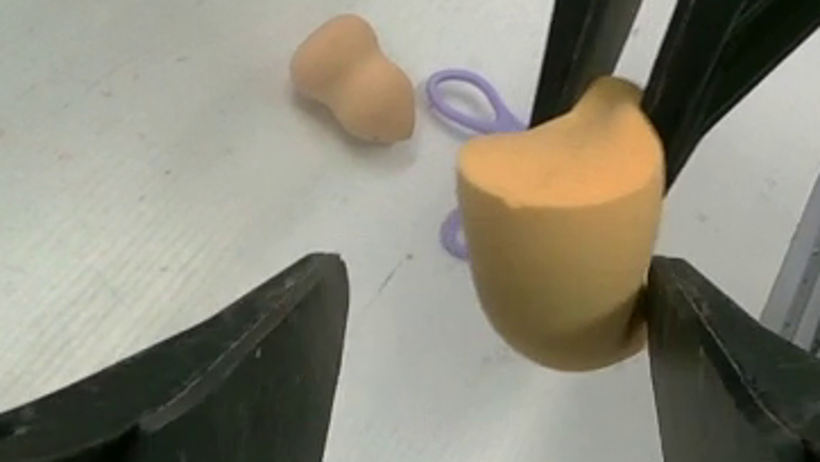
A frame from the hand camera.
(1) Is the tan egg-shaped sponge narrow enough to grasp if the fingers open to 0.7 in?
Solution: no
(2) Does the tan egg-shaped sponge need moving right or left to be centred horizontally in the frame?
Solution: left
